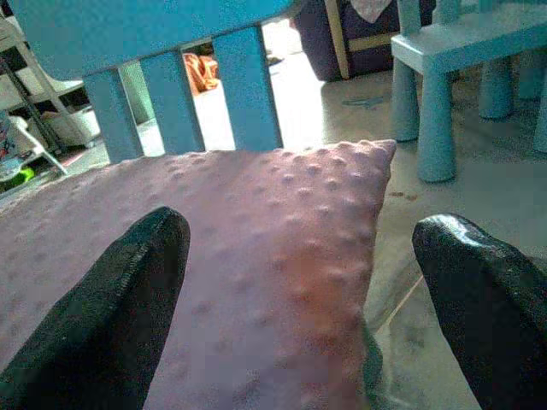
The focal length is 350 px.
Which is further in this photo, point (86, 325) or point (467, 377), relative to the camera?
point (467, 377)

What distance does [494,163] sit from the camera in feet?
2.77

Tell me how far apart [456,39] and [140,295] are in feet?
2.89

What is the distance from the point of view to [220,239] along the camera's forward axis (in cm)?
23.2

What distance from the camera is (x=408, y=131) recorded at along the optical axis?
1043 millimetres

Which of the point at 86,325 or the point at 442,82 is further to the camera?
the point at 442,82

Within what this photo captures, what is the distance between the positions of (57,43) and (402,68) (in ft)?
2.73

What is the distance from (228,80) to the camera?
334 mm

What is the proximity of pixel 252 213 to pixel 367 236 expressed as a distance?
0.08 meters

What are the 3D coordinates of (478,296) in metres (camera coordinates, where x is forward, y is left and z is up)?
(0.074, -0.043, -0.020)

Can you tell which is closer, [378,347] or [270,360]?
[270,360]

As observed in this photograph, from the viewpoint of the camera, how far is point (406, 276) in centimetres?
64.2

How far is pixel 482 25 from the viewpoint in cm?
78.4

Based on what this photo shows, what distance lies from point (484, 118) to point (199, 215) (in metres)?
1.06

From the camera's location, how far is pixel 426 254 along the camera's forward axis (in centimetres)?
9.8

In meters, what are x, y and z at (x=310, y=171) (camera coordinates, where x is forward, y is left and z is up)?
(0.281, -0.029, 0.025)

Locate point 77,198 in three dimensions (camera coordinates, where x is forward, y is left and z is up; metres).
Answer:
(0.352, 0.198, 0.004)

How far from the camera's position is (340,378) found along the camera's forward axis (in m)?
0.16

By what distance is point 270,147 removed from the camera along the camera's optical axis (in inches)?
13.67

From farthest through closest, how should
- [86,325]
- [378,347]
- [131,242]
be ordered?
[378,347]
[131,242]
[86,325]

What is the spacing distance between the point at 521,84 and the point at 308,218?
1088mm

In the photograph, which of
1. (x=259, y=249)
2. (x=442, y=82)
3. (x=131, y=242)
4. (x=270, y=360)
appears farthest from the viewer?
(x=442, y=82)

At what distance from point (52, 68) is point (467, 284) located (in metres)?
0.48
